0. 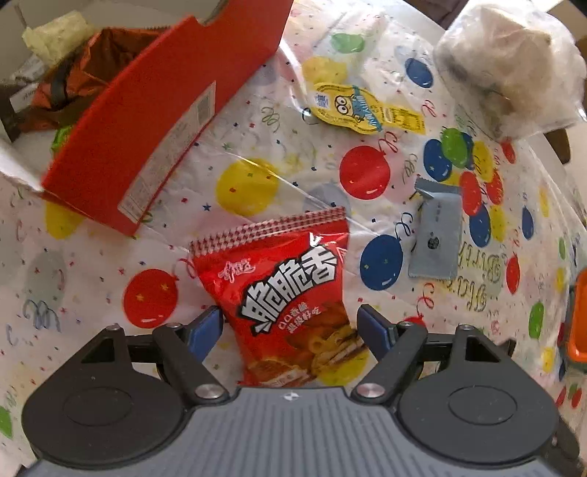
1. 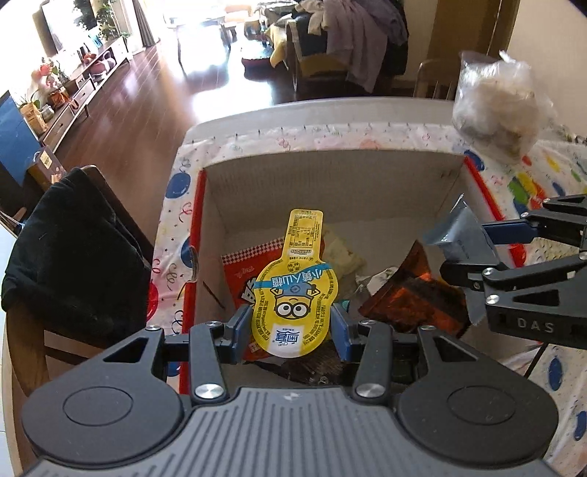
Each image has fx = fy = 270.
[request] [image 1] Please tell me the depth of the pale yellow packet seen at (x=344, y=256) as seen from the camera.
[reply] 26.5 cm, roughly.
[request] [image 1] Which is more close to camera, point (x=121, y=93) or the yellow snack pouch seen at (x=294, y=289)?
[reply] The nearer one is the yellow snack pouch seen at (x=294, y=289).
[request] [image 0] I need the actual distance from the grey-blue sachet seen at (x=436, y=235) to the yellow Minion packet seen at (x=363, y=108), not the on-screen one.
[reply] About 12.6 cm, straight-line.
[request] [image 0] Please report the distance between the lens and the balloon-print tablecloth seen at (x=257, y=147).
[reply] I'd say 19.2 cm.
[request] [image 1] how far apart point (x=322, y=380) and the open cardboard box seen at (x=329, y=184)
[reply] Around 18.8 cm, point to point.
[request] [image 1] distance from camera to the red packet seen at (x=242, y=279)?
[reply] The red packet seen at (x=242, y=279) sits about 24.9 cm away.
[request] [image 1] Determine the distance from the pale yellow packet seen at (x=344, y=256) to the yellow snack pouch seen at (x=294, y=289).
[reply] Around 11.2 cm.
